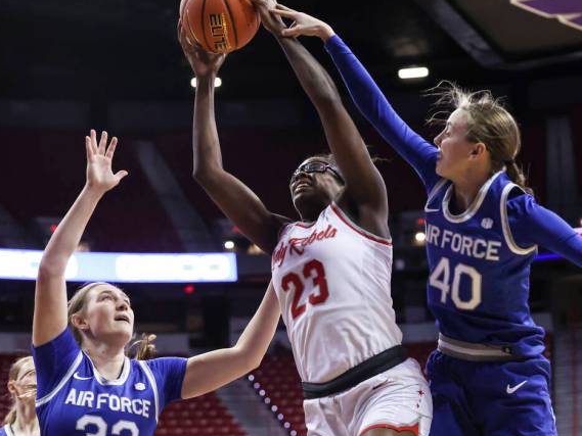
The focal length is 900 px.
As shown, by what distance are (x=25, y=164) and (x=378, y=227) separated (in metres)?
18.0

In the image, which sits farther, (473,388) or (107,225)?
(107,225)

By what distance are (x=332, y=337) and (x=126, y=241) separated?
17.2 metres

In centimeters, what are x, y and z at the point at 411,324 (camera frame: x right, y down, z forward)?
(277, 244, 2065)

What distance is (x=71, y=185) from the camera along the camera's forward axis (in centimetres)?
2045

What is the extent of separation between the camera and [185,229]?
2066 cm

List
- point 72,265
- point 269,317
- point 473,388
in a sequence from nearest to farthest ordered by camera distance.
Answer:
point 473,388 < point 269,317 < point 72,265

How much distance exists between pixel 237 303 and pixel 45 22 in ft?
25.5

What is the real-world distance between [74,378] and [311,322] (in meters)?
0.99

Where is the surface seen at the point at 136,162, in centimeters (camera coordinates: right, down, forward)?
(-367, -131, 2125)

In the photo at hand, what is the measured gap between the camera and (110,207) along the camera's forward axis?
20697 mm

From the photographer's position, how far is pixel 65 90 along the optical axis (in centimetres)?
2112

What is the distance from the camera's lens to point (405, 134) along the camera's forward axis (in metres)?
3.86

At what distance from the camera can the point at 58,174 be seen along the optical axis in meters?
20.5

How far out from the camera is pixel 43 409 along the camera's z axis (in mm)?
3556

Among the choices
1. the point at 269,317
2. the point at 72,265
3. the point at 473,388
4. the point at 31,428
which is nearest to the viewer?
the point at 473,388

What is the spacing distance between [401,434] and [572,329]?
17492 mm

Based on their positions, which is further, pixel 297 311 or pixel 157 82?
pixel 157 82

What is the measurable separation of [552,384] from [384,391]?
1596 cm

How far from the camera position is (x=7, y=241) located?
19.6m

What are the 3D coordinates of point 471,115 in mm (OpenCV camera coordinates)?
(728, -414, 3637)

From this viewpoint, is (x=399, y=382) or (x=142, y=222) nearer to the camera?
(x=399, y=382)

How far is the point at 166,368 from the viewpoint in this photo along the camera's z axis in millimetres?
3927
